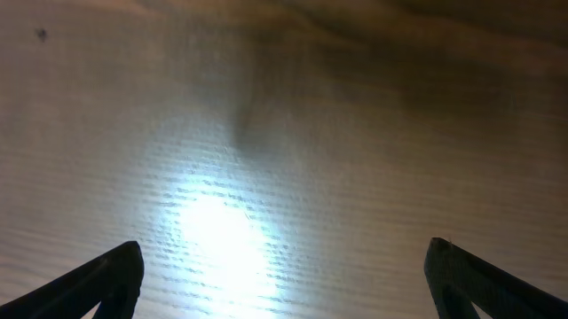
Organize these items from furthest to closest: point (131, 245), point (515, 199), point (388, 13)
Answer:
point (515, 199) > point (388, 13) > point (131, 245)

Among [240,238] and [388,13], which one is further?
[240,238]

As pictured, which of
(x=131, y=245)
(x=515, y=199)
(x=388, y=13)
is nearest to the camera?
(x=131, y=245)

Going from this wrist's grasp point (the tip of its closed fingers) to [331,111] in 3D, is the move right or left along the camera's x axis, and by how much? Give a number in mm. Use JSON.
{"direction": "right", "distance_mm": 26}

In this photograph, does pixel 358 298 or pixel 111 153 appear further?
pixel 358 298

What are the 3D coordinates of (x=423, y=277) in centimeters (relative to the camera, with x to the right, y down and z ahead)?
(8.6, 7.2, 17.2)

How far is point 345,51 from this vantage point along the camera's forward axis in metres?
0.142

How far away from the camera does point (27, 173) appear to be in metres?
0.157

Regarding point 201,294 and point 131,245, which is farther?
point 201,294

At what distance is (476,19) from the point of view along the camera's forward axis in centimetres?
13.8

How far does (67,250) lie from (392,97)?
204mm

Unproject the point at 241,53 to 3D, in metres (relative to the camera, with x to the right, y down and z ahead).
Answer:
(-0.020, -0.052, 0.143)

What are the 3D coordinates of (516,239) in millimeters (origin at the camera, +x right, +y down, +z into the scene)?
(137, 47, 166)

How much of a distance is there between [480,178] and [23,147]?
250mm

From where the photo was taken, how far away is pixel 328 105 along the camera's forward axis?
14.8 cm

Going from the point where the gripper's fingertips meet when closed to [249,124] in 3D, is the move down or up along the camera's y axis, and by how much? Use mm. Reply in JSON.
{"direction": "up", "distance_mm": 53}

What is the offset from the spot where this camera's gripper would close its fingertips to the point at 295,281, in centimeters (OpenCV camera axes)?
(0.9, 3.9, 7.8)

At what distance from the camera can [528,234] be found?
16.5 cm

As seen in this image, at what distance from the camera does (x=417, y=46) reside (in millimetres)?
141

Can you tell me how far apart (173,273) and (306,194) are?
3.68 inches

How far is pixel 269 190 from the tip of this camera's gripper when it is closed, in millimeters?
67

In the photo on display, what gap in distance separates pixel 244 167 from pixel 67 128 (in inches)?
3.77

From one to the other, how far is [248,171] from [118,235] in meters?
0.086

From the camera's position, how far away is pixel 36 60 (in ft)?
0.470

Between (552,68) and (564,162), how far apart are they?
5.2cm

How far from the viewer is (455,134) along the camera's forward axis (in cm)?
15.2

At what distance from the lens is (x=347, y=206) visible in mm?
161
